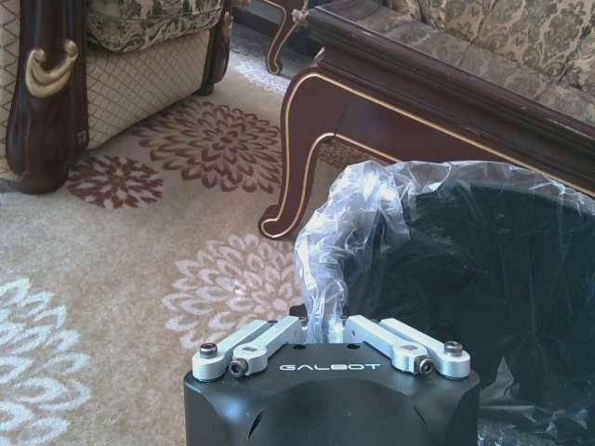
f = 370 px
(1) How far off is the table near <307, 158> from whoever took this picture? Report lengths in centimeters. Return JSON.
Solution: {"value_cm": 78}
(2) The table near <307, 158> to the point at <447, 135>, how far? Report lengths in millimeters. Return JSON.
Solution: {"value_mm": 279}
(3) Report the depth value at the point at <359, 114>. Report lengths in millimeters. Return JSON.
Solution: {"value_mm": 698}
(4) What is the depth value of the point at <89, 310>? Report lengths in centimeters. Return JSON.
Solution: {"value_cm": 62}
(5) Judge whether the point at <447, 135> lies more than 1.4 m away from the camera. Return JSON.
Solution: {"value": false}
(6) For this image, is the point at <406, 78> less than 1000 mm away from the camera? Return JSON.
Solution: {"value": true}
